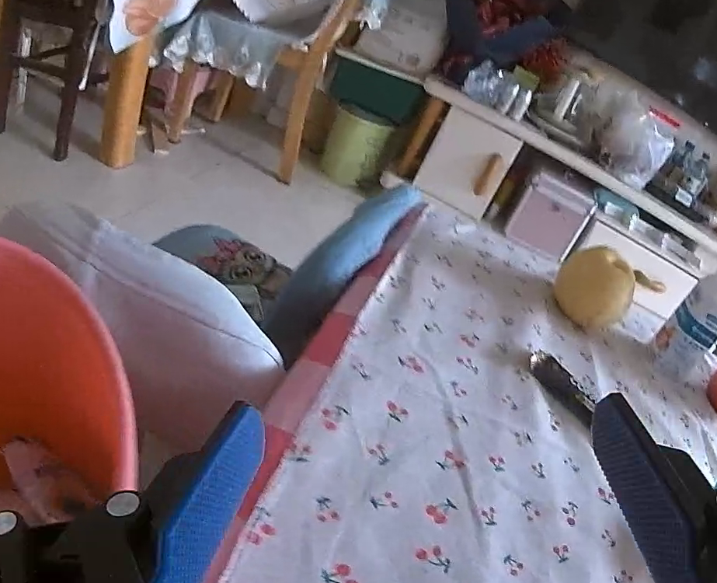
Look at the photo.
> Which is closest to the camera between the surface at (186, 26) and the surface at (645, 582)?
surface at (645, 582)
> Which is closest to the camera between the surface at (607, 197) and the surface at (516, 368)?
surface at (516, 368)
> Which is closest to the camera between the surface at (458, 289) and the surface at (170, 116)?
surface at (458, 289)
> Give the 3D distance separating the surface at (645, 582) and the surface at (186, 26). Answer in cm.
149.5
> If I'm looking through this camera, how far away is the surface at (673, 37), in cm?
118.0
